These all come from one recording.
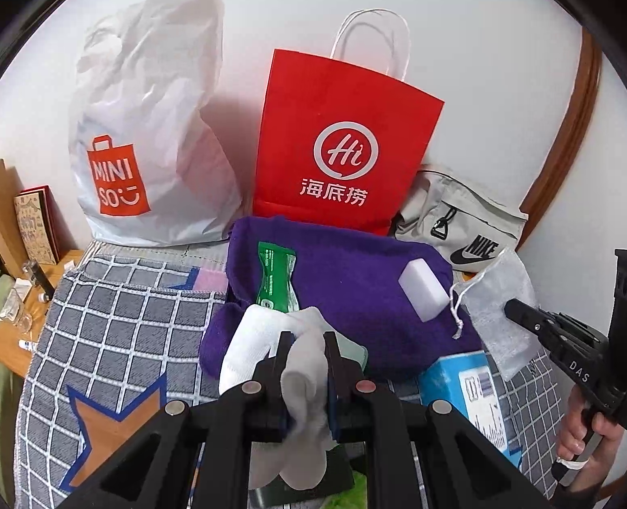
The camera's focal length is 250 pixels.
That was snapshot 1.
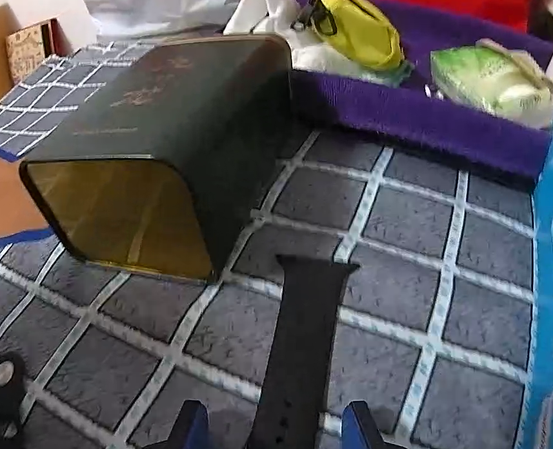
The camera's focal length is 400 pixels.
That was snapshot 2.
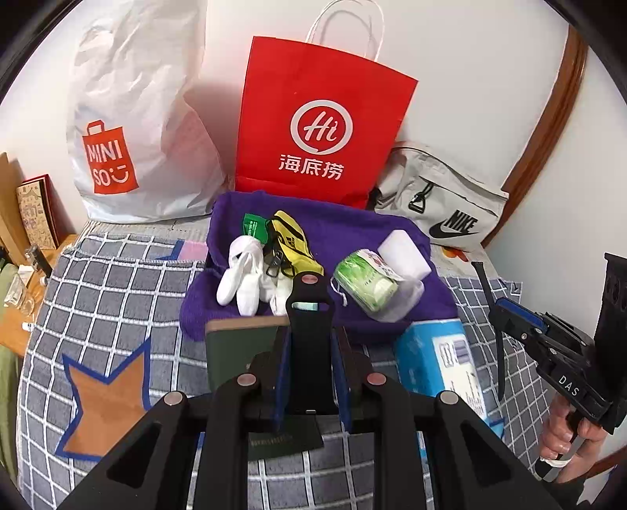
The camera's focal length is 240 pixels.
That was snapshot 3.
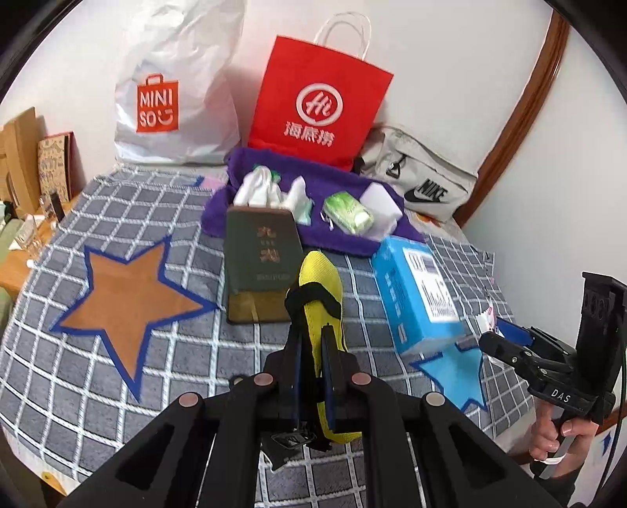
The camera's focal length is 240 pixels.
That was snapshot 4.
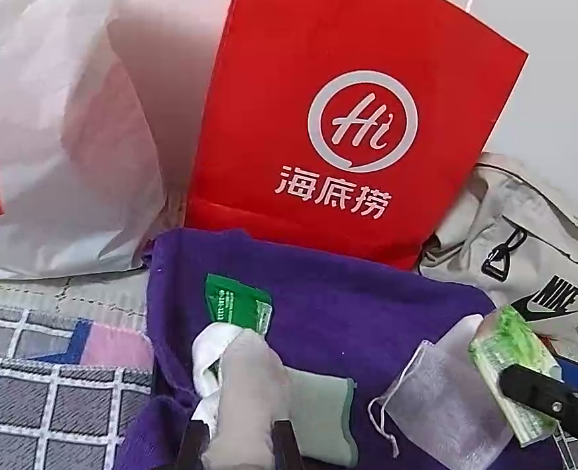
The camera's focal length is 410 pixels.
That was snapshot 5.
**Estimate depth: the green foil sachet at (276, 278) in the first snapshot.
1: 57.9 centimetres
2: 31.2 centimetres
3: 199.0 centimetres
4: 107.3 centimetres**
2

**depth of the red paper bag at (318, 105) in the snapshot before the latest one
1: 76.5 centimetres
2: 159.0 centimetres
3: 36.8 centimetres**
3

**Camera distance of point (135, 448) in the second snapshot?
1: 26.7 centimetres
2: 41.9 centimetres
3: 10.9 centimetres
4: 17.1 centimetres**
3

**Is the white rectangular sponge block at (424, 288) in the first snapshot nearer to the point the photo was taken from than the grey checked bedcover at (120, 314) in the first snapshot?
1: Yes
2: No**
2

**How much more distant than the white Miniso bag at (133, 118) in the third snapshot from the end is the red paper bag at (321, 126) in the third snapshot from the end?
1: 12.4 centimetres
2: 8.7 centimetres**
1

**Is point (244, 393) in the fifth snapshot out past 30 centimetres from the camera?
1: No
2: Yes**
1

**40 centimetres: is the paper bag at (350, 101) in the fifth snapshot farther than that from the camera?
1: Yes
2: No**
2

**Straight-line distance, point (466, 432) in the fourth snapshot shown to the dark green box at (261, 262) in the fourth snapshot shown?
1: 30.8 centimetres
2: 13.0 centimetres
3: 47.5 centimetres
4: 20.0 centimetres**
4

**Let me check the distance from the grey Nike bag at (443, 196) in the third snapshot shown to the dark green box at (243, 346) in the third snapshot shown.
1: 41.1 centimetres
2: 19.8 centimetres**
1

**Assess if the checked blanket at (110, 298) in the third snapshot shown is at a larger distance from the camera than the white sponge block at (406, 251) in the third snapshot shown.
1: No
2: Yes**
1

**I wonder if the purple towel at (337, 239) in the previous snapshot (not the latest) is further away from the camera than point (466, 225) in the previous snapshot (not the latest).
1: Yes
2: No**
2

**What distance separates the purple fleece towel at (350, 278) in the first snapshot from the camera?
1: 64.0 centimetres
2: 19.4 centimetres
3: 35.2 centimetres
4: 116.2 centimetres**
3

